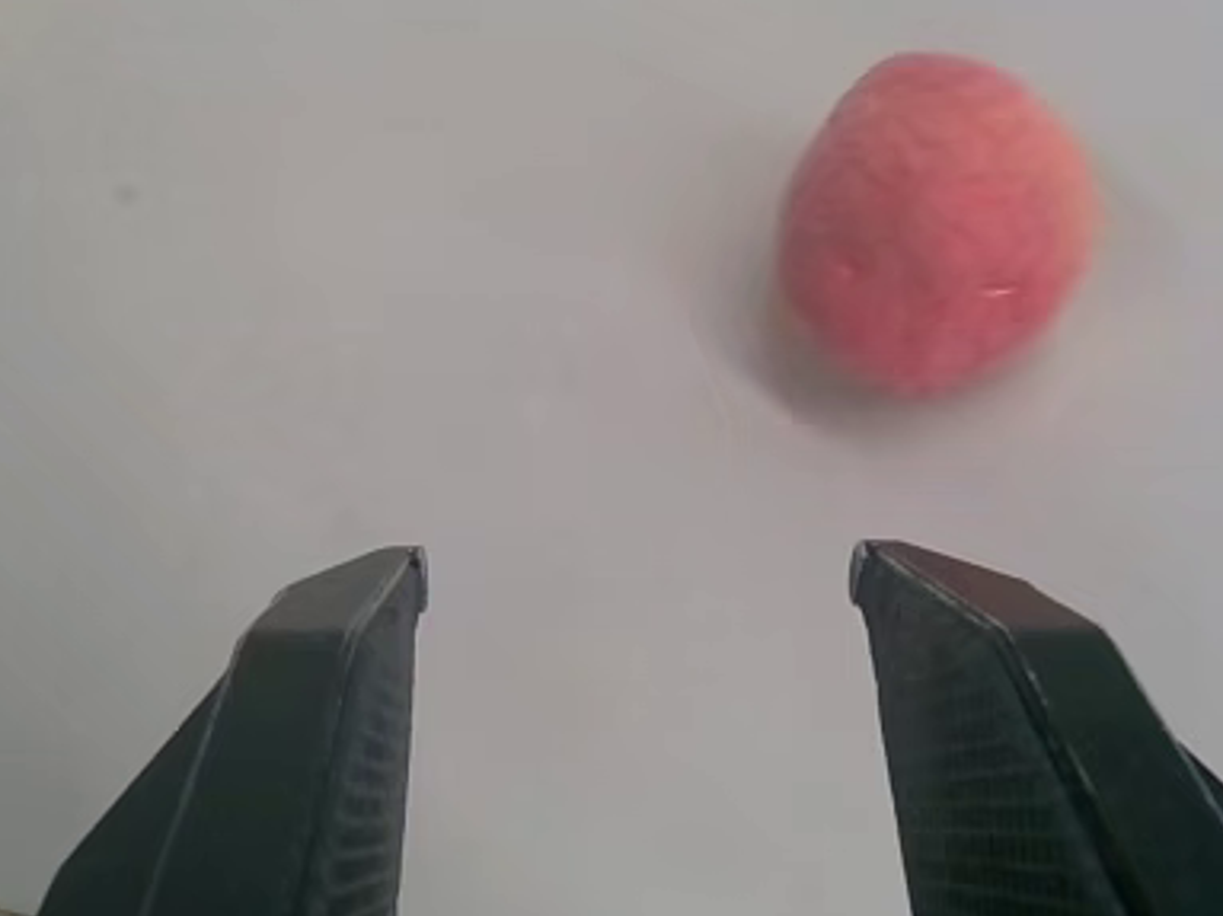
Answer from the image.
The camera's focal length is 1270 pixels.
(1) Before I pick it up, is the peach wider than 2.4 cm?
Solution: yes
